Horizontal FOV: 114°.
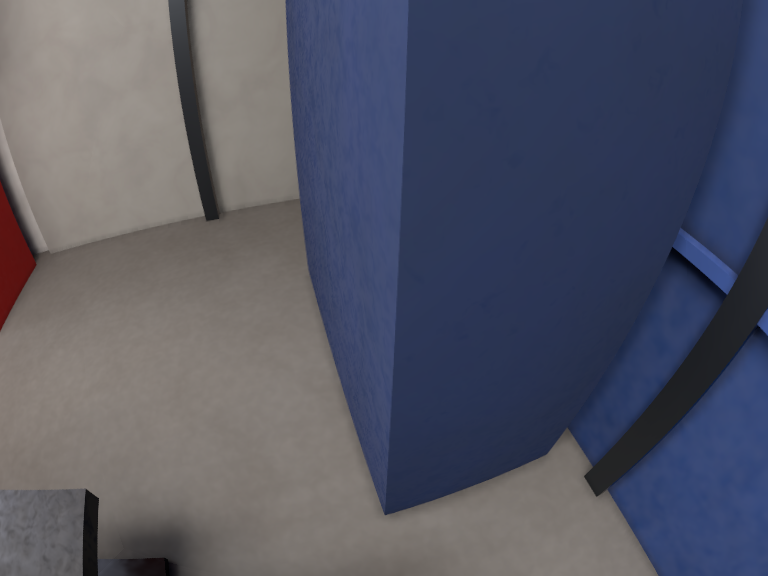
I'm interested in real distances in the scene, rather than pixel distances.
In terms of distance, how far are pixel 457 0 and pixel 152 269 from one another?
2.409 meters

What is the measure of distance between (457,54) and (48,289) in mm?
2919

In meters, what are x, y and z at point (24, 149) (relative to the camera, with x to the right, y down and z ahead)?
(-2.562, -0.987, 1.766)

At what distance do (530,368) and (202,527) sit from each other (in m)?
1.165

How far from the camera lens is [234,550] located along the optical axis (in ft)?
3.255

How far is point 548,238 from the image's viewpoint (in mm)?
531

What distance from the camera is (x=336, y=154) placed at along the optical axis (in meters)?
0.730

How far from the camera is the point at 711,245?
2.262 ft

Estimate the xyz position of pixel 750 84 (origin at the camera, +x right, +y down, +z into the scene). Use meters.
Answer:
(0.781, -0.433, 0.469)

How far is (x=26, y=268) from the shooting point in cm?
203.8

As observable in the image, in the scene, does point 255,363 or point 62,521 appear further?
point 255,363

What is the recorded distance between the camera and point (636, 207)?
1.828ft

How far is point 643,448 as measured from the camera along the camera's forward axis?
35.83 inches

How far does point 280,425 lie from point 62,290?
1924mm

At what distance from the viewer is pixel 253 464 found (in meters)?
1.251

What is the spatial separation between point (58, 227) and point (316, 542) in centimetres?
289.3

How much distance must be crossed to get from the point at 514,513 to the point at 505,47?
4.357 ft

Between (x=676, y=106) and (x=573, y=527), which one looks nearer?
(x=676, y=106)

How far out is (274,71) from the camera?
2.182 m

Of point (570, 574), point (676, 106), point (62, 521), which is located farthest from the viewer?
point (570, 574)

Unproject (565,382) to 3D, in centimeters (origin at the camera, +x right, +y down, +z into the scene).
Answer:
(46.2, 24.1, 88.8)

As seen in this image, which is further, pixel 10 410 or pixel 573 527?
pixel 10 410

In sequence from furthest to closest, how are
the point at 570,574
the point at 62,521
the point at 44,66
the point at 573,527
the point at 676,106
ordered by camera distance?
1. the point at 44,66
2. the point at 573,527
3. the point at 570,574
4. the point at 62,521
5. the point at 676,106
